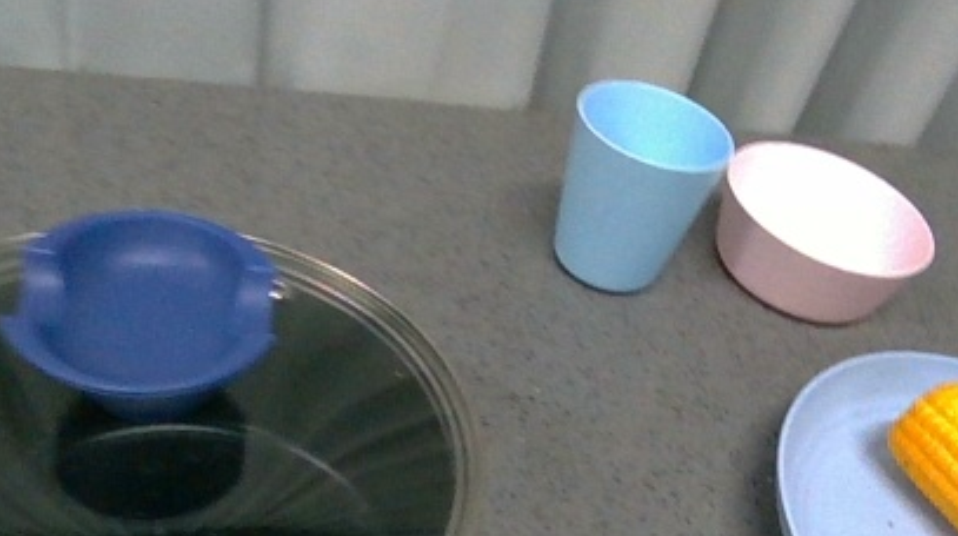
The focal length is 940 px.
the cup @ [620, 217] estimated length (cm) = 10.4
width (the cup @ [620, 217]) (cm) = 6.7
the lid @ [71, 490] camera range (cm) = 22.2
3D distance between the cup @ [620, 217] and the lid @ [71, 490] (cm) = 29.1
